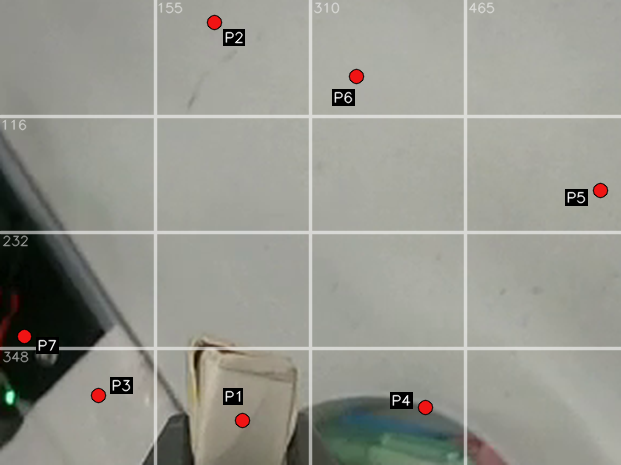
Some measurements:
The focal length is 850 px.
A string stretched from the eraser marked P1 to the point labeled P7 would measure 0.42 metres.
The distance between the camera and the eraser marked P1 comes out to 0.13 metres.
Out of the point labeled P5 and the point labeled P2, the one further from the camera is the point labeled P2.
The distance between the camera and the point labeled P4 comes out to 0.33 metres.
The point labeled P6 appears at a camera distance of 0.48 metres.
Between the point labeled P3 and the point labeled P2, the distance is 0.24 metres.
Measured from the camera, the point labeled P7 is 0.51 metres away.
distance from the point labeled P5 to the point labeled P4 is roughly 0.15 metres
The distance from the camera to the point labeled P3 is 0.49 metres.
